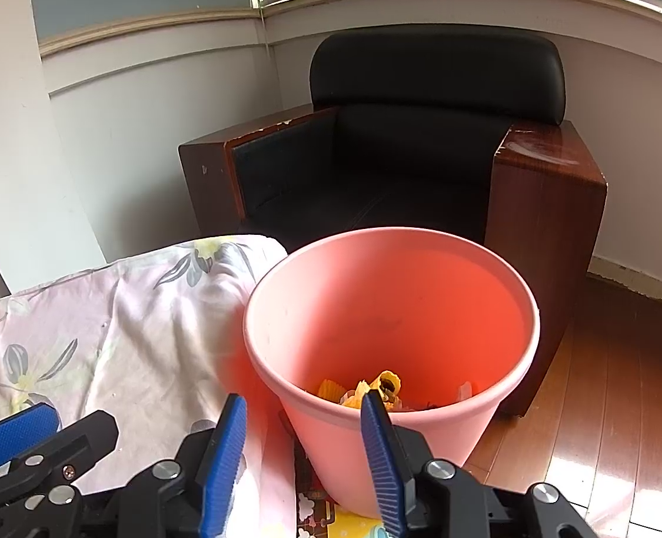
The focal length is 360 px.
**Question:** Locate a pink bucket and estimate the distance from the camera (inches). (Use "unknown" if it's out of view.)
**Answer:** (463, 426), 7.5 inches

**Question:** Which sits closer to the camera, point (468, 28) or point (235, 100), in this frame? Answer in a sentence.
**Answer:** Point (468, 28) and point (235, 100) differ in depth, and the closer of them is point (468, 28).

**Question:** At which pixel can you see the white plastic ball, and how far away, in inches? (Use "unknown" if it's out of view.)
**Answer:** unknown

